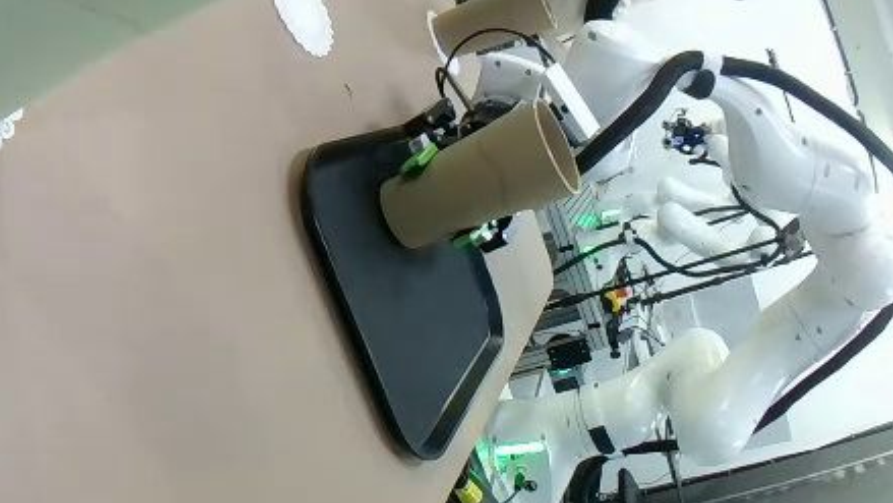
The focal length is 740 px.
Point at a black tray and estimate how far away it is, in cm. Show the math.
Position in the image: (418, 308)
Edges: (351, 140), (464, 415)
Apparent size = √((464 − 351)² + (415 − 140)²) = 297 px
Actual size ≈ 27.8 cm
Distance = focal length × actual size ÷ apparent size = 740 × 27.8 ÷ 297 = 69.3 cm
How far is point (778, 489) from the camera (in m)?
3.868
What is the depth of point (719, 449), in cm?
96.2
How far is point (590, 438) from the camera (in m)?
1.002
